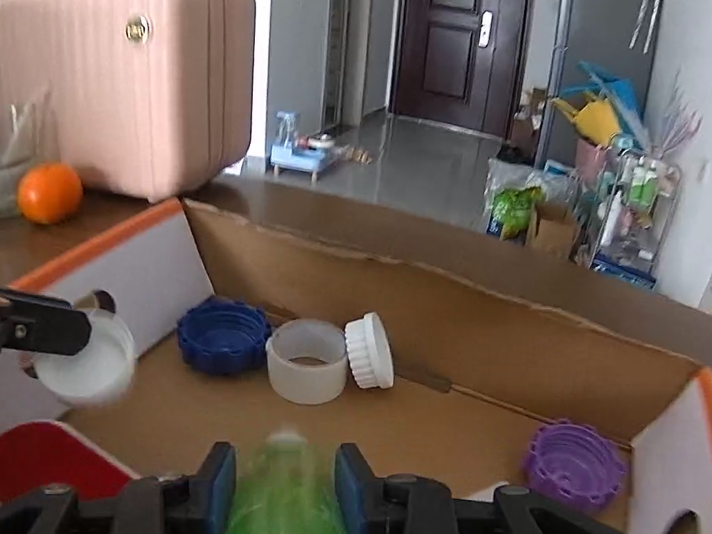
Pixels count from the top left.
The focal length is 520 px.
Not the length, the width: how wide is the blue lid?
Options: 2.6 centimeters | 5.1 centimeters
=> 5.1 centimeters
How far into the scene is the white tape roll located at (309, 385), counting from the camera?
Options: 14.1 centimeters | 26.5 centimeters
=> 26.5 centimeters
If you stretched a string from the blue lid located at (224, 335) straight to the white tape roll located at (309, 385), how long would it be?
Options: 31.7 centimeters | 10.4 centimeters | 18.2 centimeters | 6.0 centimeters
=> 6.0 centimeters
